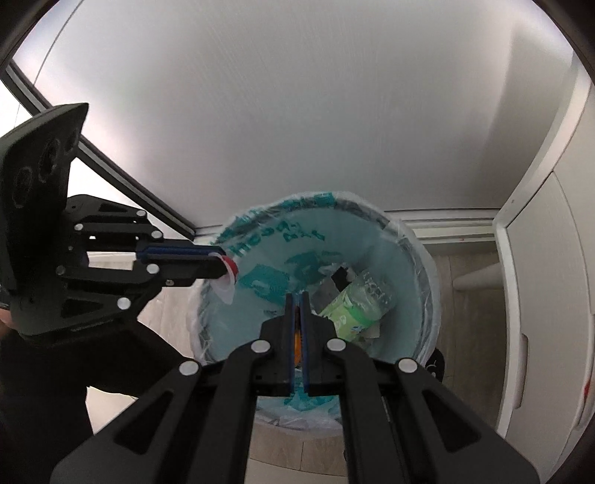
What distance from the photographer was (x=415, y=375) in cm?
5.7

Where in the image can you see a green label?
(354, 312)

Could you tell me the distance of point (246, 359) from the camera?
0.218ft

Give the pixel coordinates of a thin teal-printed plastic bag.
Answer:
[409, 238]

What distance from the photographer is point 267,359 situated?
7.3 centimetres

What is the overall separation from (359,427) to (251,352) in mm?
44

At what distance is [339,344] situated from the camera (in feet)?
0.25

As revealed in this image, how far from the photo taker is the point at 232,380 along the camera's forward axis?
0.185ft

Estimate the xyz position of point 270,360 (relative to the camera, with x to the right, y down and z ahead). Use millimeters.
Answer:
(-9, 41, 74)

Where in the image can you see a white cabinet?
[550,261]

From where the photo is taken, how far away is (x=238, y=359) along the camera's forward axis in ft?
0.22

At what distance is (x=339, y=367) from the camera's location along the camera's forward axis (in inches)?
2.71

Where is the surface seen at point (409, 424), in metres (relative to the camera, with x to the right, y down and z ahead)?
(0.031, 0.049, 0.042)

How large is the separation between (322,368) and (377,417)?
0.03 metres

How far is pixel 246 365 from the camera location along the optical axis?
0.210 feet

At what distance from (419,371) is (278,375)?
0.05 metres

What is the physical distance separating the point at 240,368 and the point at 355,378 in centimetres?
3.5
